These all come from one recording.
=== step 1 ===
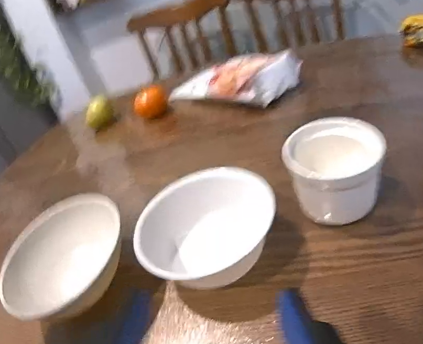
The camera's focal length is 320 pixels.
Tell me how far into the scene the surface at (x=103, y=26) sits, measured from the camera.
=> About 55.2in.
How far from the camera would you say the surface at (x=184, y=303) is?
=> About 9.6in.
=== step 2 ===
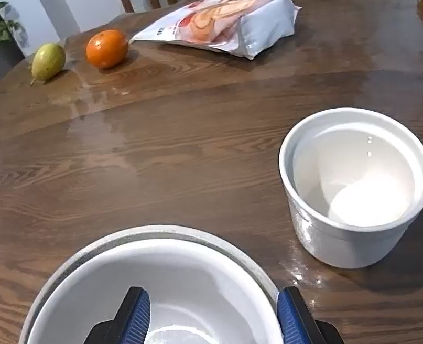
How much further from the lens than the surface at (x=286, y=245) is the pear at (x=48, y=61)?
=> About 9.6in.
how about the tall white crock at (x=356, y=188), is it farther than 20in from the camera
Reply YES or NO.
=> NO.
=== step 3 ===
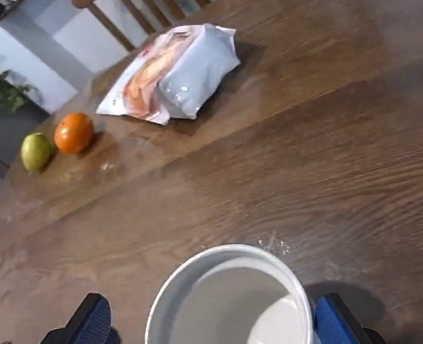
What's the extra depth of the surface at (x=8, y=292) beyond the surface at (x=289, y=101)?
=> About 4.4in.
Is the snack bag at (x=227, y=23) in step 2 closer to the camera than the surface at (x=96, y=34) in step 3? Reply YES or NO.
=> YES.
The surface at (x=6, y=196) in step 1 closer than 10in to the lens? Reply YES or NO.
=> NO.
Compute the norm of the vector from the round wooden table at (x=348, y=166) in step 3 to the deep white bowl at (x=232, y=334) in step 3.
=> About 5.1in.
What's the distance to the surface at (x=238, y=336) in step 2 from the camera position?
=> About 5.1in.
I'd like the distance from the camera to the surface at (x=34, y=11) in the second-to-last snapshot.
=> About 44.1in.
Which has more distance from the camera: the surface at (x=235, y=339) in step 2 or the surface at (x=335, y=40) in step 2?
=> The surface at (x=335, y=40) in step 2.
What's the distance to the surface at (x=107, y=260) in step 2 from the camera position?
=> About 5.6in.
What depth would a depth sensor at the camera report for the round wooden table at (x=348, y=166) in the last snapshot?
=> About 7.9in.
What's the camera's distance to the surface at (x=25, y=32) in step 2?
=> About 46.8in.
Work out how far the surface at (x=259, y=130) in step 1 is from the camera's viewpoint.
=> About 16.6in.
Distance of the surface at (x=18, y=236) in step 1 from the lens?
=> About 16.0in.
